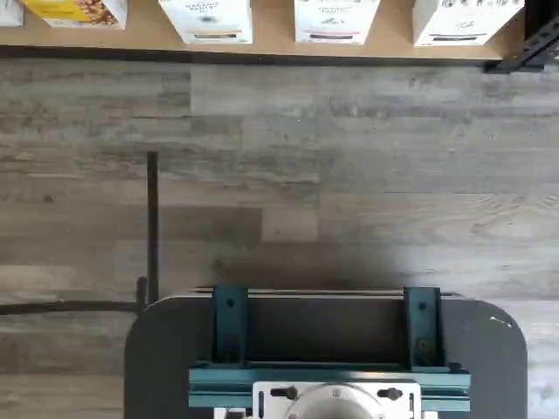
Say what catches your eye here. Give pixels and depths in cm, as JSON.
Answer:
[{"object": "grey wood-plank floor", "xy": [349, 175], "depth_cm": 99.2}]

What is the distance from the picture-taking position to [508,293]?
98.2 centimetres

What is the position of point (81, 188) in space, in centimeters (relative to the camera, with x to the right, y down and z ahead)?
(-38.9, -5.9, 100.3)

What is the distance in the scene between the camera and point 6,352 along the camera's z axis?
1.00 m

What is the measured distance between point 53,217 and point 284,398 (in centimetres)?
63.7

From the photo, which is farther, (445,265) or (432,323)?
(445,265)

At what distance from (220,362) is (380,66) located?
0.63 m

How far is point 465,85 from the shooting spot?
0.99 metres

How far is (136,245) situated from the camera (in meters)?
1.00

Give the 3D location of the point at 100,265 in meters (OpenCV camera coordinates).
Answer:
(-0.353, 0.088, 1.001)

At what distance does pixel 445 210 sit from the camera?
38.87 inches

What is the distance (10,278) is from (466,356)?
2.709 ft

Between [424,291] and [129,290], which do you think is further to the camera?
[129,290]

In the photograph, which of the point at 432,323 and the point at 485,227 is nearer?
the point at 432,323

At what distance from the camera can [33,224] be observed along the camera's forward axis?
3.297 feet

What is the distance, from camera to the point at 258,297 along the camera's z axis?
676 millimetres

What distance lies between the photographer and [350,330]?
66.5 cm

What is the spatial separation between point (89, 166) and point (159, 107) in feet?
0.57
